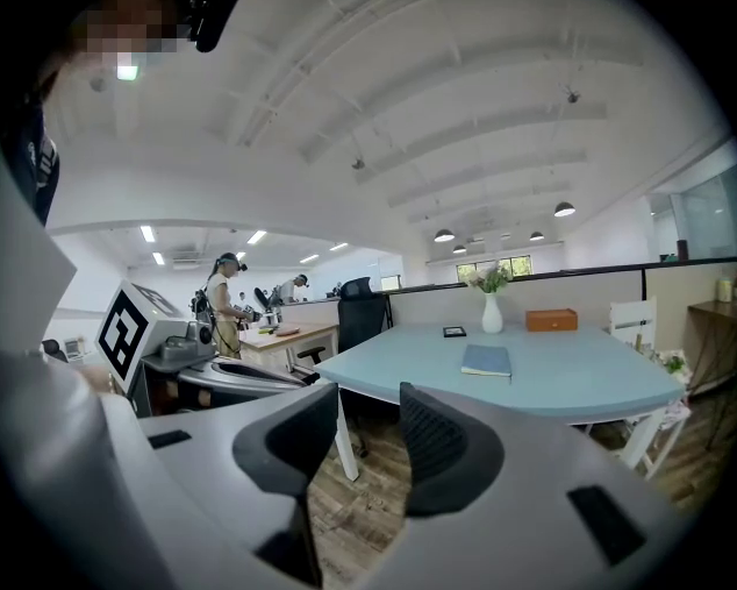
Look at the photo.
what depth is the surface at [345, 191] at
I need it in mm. The camera is 3517 mm from the surface at [345, 191].
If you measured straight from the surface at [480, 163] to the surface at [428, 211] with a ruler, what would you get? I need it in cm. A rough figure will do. Straight line: 207 cm.
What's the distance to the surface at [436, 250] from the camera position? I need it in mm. 6644 mm, roughly.
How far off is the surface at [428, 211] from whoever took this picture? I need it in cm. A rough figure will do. I'd say 499 cm.
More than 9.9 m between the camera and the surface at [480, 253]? no
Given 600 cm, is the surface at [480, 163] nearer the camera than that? yes
